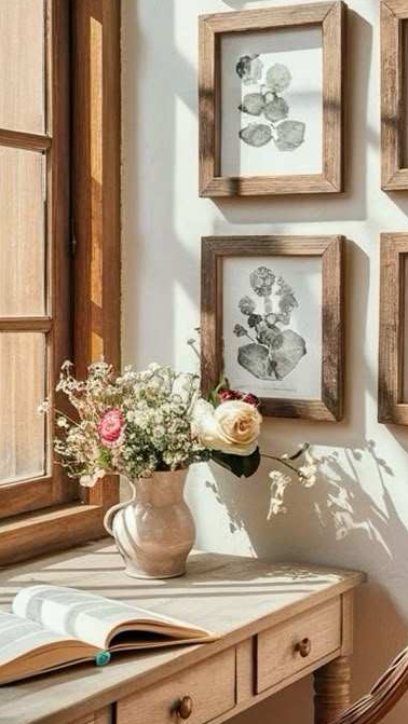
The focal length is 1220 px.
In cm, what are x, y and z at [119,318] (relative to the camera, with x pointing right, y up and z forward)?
(-18, 9, 263)

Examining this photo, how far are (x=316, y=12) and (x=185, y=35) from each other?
318 mm

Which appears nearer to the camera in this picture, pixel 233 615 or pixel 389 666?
pixel 233 615

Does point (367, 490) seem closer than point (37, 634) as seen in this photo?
No

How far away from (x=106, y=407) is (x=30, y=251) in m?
0.40

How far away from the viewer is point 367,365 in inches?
92.0

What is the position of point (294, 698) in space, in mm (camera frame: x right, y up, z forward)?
(179, -670, 2453)

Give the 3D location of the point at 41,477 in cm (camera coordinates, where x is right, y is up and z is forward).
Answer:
(-33, -24, 251)

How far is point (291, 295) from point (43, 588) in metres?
0.79

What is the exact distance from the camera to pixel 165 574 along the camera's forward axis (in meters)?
2.23

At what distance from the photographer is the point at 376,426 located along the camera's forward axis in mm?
2334

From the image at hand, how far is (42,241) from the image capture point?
2.53 metres

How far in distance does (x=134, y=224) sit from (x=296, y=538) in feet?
2.44

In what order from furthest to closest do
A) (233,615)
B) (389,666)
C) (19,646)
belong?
1. (389,666)
2. (233,615)
3. (19,646)

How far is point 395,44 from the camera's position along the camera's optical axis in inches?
88.4

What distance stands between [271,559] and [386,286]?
1.97 feet

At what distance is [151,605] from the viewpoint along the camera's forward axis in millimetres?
2036

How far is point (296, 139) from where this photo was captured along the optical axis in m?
2.37

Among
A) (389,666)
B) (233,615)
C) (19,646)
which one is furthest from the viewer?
(389,666)

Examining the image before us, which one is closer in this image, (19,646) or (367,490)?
(19,646)

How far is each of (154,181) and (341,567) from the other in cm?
88

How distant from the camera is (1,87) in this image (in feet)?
7.88

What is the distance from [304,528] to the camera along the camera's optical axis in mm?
2424
